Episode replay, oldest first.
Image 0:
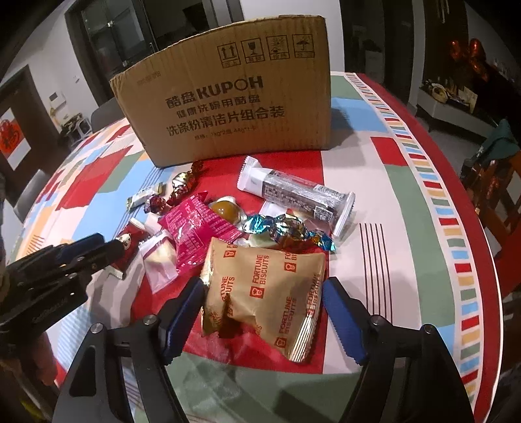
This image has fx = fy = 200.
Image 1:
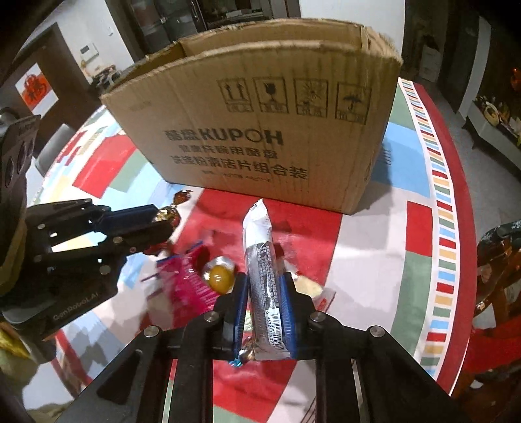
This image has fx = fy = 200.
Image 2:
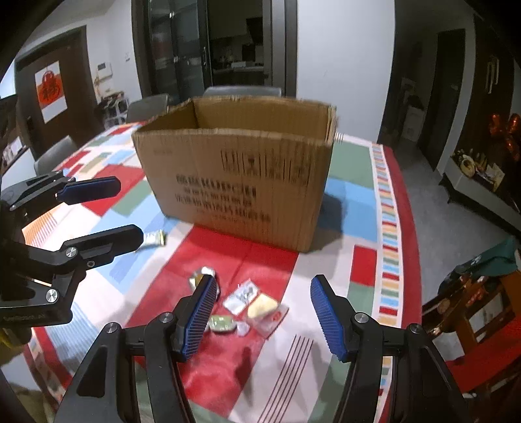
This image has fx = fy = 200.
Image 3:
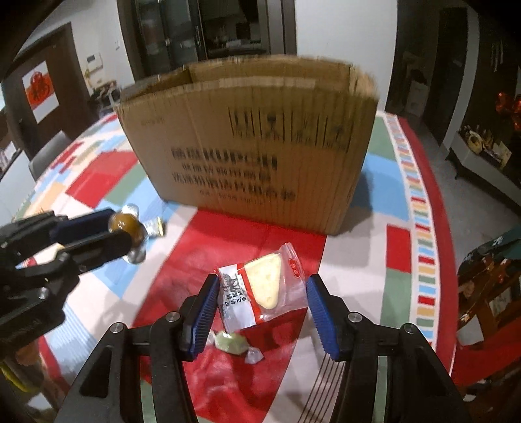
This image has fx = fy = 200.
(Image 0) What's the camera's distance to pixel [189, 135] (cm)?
20.2
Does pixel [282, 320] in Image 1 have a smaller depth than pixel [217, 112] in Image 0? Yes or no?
yes
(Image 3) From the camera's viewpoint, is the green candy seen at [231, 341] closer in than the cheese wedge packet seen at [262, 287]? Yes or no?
no
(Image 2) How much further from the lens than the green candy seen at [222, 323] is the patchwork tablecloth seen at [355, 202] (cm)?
13.4
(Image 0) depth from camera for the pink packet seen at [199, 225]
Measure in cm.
14.3
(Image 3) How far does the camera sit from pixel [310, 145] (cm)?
12.3
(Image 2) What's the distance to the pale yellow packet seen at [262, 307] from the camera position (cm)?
19.6
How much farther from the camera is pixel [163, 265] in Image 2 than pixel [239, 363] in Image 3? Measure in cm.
10.3
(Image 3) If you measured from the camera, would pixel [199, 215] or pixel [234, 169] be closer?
pixel [234, 169]
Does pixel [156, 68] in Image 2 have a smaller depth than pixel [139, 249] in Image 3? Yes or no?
no
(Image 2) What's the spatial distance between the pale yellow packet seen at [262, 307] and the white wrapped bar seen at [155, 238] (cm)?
18.1
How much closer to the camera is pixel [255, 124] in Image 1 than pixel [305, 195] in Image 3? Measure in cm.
5.1
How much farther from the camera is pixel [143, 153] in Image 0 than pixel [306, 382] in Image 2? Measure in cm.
15.7
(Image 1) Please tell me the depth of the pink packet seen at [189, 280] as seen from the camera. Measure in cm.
15.1
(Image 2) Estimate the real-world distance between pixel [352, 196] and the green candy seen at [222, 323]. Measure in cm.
29.0
